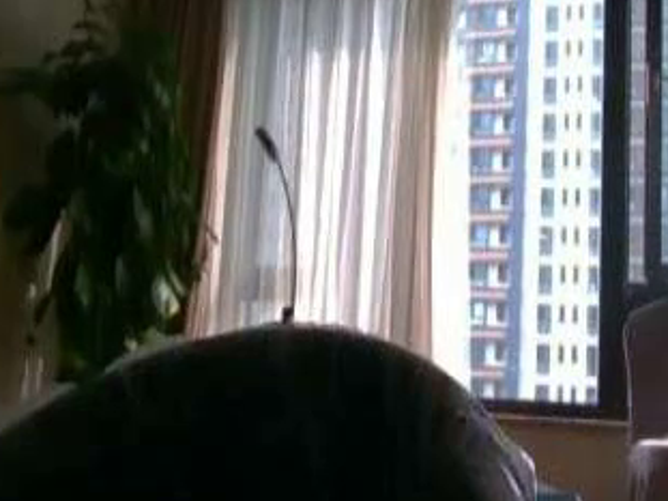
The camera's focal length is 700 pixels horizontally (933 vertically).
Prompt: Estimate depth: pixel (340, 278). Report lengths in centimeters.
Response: Pixel (340, 278) sits about 338.8 cm away.

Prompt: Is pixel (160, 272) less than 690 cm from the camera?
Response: yes

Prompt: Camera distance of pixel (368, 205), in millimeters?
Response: I'd say 3407 mm.

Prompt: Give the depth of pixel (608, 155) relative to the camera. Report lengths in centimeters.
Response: That's 322.4 cm.

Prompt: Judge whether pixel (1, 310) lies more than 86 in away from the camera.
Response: yes

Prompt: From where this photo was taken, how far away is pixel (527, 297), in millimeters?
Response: Somewhere near 3252 mm.

